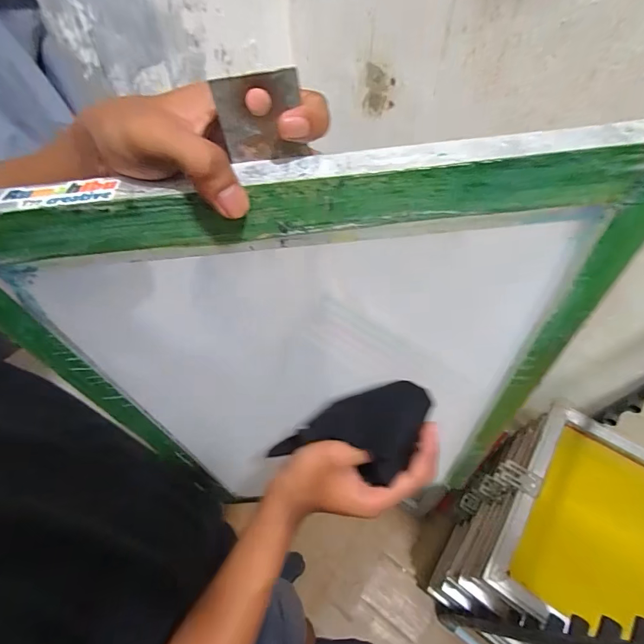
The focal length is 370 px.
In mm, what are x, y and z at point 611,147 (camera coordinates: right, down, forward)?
(150, -91, 191)

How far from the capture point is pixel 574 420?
90.7cm

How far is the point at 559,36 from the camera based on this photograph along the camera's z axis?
0.54 meters

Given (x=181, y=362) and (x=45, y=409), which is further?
(x=181, y=362)

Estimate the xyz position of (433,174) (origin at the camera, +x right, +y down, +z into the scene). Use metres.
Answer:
(0.060, -0.079, 0.199)

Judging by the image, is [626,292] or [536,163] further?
[626,292]

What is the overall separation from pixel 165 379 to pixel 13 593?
0.84 metres

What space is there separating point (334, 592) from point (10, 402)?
1.24 m

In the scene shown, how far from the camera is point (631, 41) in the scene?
49.8cm

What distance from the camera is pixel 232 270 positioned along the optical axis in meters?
0.94

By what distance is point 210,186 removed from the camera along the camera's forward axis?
0.19m

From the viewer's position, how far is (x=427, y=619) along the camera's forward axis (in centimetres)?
114.3

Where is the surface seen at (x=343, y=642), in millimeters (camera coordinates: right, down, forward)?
(68, 981, 1108)

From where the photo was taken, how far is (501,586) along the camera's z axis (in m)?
0.72

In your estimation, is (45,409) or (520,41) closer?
(45,409)

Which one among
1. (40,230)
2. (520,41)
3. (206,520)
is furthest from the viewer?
(520,41)

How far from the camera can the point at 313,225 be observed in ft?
0.73

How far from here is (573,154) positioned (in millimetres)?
194

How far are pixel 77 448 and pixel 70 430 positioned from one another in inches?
0.88

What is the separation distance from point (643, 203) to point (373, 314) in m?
0.90

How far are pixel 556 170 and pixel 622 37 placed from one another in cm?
50.9

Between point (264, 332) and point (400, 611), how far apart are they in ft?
3.27

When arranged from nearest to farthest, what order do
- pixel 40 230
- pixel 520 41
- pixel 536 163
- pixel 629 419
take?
pixel 536 163 → pixel 40 230 → pixel 520 41 → pixel 629 419
